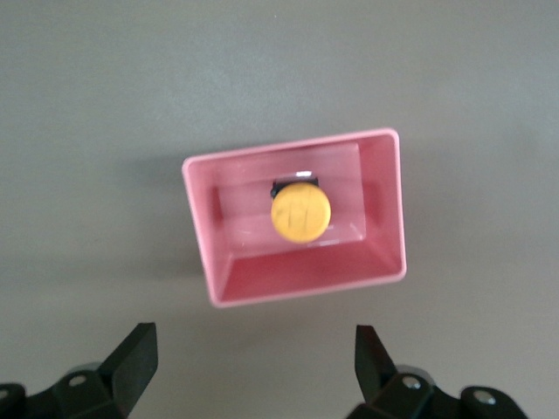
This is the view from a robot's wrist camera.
### Camera distance of the pink bin at (251,265)? Answer in cm. A rough figure will do.
29

### How long is a straight line from the fingertips to the yellow button at (301,213)? Answer in cm. A rough figure will do.
8

### Is the gripper pointing at the pink bin at (251,265) tightly enough, meaning within 3 centimetres? True or false?
True

